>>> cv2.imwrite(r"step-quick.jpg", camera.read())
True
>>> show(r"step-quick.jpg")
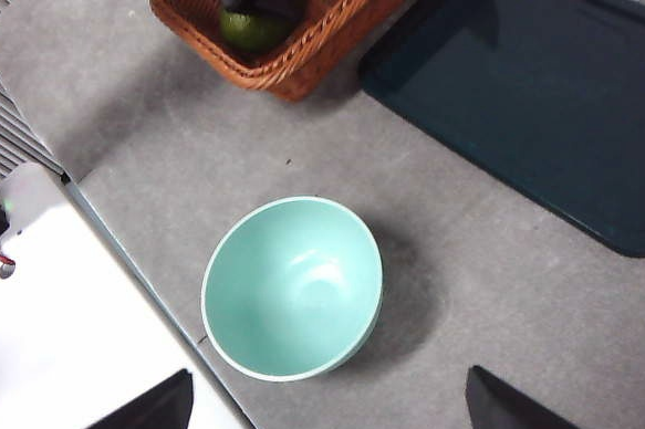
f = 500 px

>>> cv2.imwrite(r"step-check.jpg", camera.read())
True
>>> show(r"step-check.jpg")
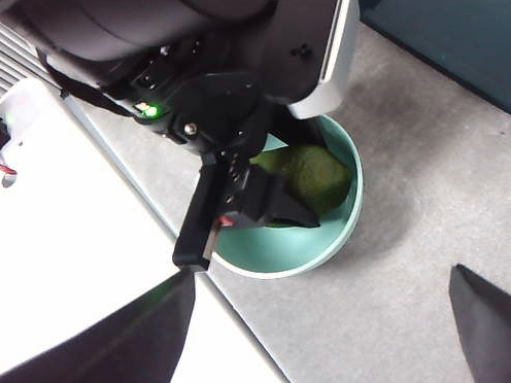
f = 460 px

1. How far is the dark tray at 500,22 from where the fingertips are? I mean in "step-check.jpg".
About 12.1 inches straight-line.
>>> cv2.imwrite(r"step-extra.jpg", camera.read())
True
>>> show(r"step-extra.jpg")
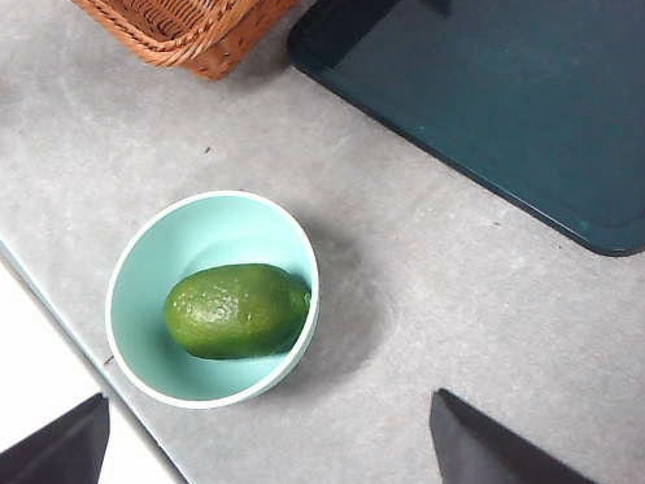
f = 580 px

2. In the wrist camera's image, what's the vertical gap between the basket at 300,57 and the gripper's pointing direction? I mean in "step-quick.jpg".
That's 3.2 inches up, gripper frame.
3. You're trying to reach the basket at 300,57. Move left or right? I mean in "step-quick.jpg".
For the basket at 300,57, it's left.
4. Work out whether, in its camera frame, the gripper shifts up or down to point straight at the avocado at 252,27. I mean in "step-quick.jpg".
Camera frame says up.
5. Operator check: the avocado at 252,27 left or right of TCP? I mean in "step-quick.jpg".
Looks like left.
